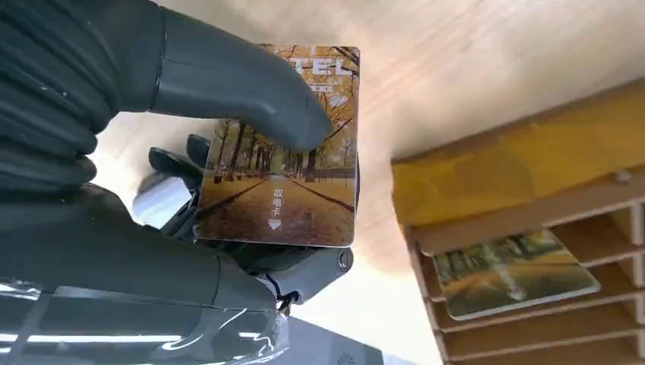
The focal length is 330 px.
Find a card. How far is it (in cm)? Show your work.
Pixel: (516, 271)
Edges: (442, 287), (575, 259)
Size in pixels = √((575 − 442)² + (287 − 259)²) = 136 px
Physical size ≈ 5.8 cm
Depth = focal length × physical size / size in pixels = 330 × 5.8 / 136 = 14.1 cm
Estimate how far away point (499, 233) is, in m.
0.163
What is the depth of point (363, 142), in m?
0.218
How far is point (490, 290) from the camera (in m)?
0.144
